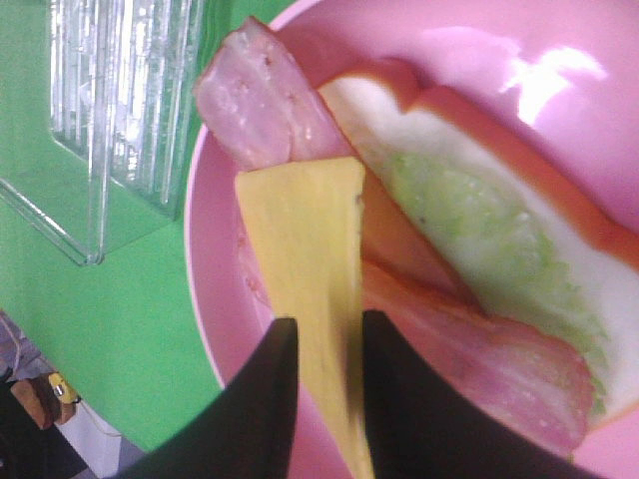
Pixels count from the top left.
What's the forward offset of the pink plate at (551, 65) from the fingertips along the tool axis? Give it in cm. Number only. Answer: 3.5
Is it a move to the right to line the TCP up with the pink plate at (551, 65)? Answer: Yes
